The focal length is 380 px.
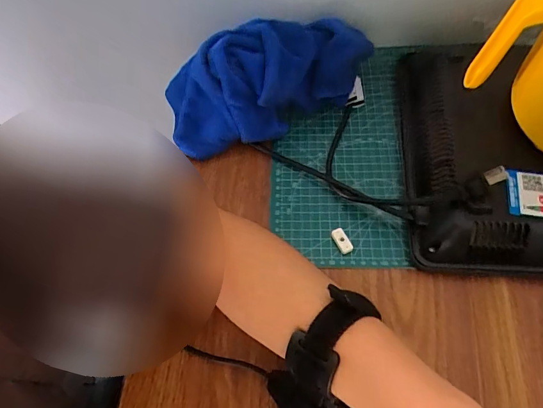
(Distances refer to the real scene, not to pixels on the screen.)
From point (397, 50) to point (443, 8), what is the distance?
7.6cm

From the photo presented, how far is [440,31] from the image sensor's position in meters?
0.570

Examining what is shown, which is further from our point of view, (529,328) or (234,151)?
(234,151)

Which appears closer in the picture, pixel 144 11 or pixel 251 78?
pixel 251 78

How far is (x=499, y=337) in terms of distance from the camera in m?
0.341

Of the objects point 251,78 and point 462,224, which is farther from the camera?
point 251,78

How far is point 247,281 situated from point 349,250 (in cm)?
13.8

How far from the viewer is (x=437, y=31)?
1.874 ft

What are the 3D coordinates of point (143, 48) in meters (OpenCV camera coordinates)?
(-0.262, -0.317, 0.784)

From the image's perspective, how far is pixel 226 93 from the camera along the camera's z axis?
1.391 feet

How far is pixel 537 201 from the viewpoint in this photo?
33.6 cm

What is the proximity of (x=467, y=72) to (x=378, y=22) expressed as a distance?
17.3 cm

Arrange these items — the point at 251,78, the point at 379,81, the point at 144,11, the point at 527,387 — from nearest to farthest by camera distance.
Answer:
the point at 527,387 < the point at 251,78 < the point at 379,81 < the point at 144,11

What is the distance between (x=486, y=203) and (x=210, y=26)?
0.551m

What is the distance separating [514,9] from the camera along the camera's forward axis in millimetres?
313

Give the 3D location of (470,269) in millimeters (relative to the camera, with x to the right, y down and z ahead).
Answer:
(187, 61, 361)

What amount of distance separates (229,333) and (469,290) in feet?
0.744

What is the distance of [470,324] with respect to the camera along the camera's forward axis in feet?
1.137

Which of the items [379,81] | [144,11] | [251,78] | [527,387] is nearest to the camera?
[527,387]

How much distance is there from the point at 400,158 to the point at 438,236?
10.8 cm

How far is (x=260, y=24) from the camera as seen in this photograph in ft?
1.420

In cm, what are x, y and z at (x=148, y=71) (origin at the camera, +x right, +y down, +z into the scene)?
(-25.9, -27.8, 80.5)

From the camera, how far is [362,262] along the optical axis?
37.7 cm
